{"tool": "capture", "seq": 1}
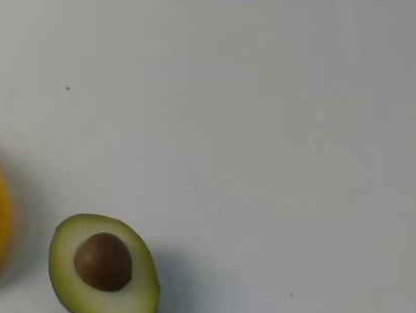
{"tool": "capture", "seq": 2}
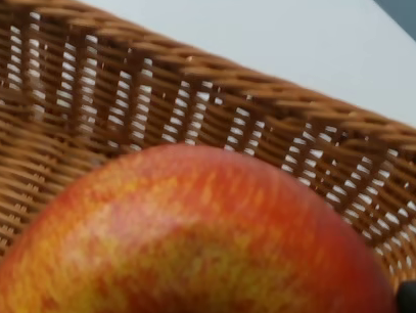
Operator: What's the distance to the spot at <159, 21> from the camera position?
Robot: Around 36.7 cm.
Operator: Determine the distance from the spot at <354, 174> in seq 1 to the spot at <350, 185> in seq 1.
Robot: Around 1.1 cm.
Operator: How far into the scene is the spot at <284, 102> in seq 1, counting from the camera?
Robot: Around 51.1 cm.
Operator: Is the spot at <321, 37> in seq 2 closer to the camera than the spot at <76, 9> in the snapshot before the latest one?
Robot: Yep.
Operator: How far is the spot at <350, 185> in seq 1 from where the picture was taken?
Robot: Around 46.3 cm.
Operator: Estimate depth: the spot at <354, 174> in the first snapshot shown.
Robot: Around 46.9 cm.
